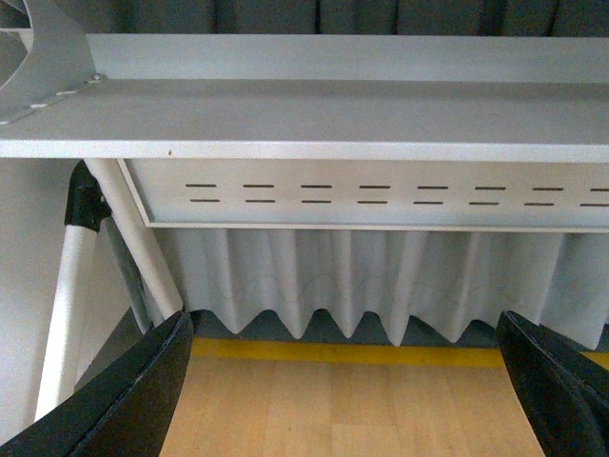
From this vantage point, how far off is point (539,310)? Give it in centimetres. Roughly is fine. 66 cm.
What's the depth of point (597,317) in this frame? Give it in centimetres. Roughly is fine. 66 cm.
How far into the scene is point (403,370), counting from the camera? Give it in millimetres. 771 mm.
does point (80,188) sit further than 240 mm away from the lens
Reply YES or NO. YES.
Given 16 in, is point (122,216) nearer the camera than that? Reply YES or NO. NO.
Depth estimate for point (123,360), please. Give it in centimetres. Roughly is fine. 8 cm.
